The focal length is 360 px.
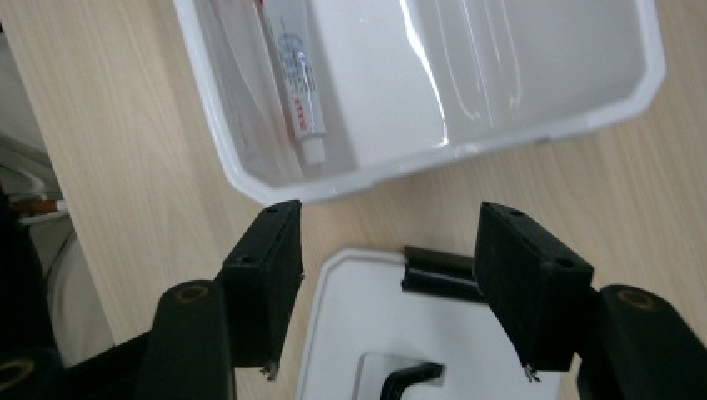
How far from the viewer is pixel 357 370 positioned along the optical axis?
245 millimetres

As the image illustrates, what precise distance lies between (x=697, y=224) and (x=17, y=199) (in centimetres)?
57.0

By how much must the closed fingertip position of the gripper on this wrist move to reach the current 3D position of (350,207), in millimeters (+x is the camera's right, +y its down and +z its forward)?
(-10, -3, 154)

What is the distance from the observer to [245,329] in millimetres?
72

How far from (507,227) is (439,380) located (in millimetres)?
203

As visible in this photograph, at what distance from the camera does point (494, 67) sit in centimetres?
27.0

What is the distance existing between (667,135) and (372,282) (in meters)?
0.256

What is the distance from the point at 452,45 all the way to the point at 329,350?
0.235 meters

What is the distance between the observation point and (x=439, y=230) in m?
0.270

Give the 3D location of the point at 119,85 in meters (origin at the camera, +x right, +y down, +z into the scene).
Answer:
(-0.166, -0.082, 0.256)

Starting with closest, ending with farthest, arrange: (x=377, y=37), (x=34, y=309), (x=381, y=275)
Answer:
(x=381, y=275), (x=377, y=37), (x=34, y=309)

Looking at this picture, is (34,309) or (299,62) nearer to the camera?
(299,62)

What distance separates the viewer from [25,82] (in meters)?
0.253

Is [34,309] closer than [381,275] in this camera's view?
No

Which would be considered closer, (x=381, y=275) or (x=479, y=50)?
(x=381, y=275)

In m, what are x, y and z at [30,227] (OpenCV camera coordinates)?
(-0.294, 0.024, 0.329)

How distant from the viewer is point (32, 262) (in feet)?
1.055

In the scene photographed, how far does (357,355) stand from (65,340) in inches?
11.07

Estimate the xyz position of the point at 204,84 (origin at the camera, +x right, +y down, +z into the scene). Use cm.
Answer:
(-10.6, -8.4, 25.8)

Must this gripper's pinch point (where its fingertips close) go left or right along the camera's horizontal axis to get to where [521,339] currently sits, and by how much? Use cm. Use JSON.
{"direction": "right", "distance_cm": 2.7}

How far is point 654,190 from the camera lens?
0.278 metres

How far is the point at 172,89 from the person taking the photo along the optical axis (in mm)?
258

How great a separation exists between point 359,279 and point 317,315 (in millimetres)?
38

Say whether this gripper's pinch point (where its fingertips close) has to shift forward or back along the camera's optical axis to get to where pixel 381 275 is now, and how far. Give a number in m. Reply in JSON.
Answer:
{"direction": "forward", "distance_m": 0.128}

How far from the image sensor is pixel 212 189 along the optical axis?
0.261 m

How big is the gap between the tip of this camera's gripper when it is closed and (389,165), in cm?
15.8

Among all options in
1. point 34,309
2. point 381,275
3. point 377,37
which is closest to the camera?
point 381,275
